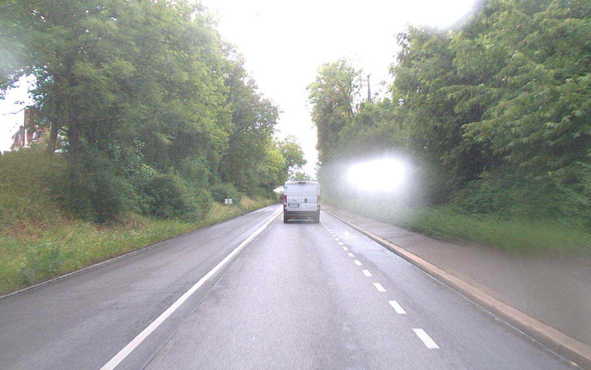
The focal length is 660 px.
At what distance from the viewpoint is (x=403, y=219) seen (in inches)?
1020

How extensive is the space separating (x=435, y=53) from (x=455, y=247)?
5989 millimetres

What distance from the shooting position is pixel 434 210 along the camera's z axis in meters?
23.0

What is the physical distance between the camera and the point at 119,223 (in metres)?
25.0

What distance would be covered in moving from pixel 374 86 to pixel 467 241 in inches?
1402

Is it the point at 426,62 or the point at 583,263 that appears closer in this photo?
the point at 583,263

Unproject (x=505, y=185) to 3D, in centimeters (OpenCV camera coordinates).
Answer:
(564, 2, 1744)

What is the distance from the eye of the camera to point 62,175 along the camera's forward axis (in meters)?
24.4

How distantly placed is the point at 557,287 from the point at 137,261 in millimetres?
11124

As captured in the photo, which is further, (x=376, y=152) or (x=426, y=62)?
(x=376, y=152)

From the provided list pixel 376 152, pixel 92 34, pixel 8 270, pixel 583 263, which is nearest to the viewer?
pixel 583 263

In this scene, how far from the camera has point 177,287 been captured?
11.3 m

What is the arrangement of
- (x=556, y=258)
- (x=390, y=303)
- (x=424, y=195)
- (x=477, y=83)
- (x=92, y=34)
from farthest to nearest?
1. (x=424, y=195)
2. (x=92, y=34)
3. (x=477, y=83)
4. (x=556, y=258)
5. (x=390, y=303)

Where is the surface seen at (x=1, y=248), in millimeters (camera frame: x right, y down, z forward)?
(-5806, 1191, 13148)

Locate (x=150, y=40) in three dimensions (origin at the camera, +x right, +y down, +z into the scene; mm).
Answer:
(-4752, -4492, 21735)

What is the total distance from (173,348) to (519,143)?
9916mm

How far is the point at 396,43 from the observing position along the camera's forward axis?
2281 centimetres

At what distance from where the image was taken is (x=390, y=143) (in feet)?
109

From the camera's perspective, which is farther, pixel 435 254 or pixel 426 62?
pixel 426 62

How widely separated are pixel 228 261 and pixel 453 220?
6.91 meters

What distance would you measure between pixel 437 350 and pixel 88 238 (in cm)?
1346

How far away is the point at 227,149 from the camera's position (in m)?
72.3

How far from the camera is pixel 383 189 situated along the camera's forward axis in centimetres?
3388
